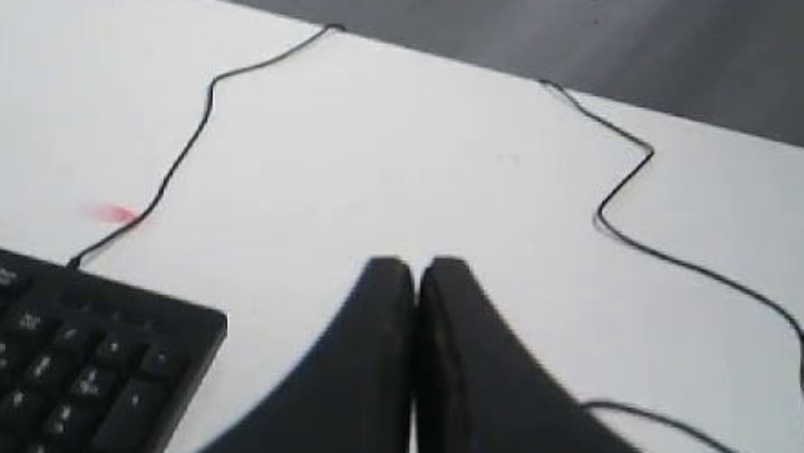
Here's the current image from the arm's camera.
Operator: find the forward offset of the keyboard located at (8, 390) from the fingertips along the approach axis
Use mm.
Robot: about 192 mm
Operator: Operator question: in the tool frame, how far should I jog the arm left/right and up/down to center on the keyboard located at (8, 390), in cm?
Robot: 15 cm to the left, 15 cm down
